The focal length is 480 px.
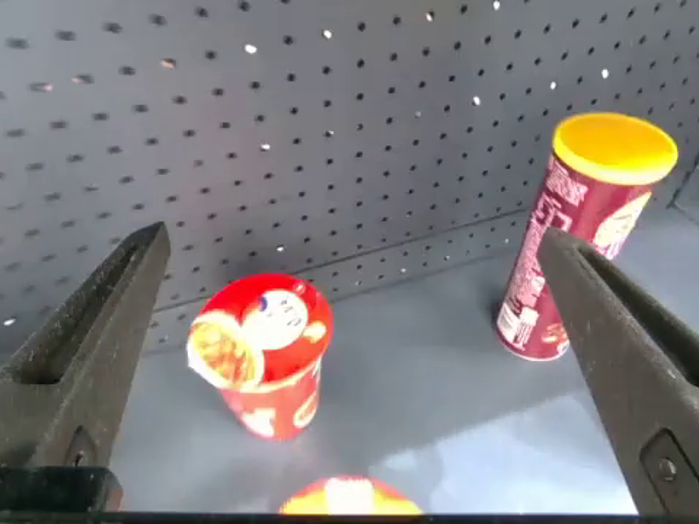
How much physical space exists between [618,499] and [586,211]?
0.205 meters

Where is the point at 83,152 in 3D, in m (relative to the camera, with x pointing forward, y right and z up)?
(0.293, -0.169, 0.070)

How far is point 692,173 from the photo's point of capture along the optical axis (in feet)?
1.829

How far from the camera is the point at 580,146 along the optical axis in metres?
0.305

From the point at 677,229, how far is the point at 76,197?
0.613 metres

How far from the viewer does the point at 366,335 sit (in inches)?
17.28

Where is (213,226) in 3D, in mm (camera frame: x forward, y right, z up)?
(370, -107, 28)

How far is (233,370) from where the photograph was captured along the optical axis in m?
0.296

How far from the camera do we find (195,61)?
28.3 centimetres

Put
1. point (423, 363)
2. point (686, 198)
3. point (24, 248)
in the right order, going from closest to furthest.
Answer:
point (24, 248) < point (423, 363) < point (686, 198)

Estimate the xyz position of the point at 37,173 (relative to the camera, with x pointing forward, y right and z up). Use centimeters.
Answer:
(29.0, -19.9, 5.6)

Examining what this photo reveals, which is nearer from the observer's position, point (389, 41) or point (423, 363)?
point (389, 41)

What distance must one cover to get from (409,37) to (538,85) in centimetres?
13.1

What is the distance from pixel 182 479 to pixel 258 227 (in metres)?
0.201

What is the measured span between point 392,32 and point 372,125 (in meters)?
0.067

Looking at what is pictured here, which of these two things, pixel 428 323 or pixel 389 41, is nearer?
pixel 389 41

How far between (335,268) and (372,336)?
0.071 meters

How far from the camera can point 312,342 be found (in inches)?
12.29

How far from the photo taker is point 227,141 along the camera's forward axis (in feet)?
1.075

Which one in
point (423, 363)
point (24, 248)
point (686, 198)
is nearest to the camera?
point (24, 248)

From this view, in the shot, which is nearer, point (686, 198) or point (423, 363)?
point (423, 363)

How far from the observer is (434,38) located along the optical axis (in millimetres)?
334

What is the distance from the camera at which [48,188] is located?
29.9cm
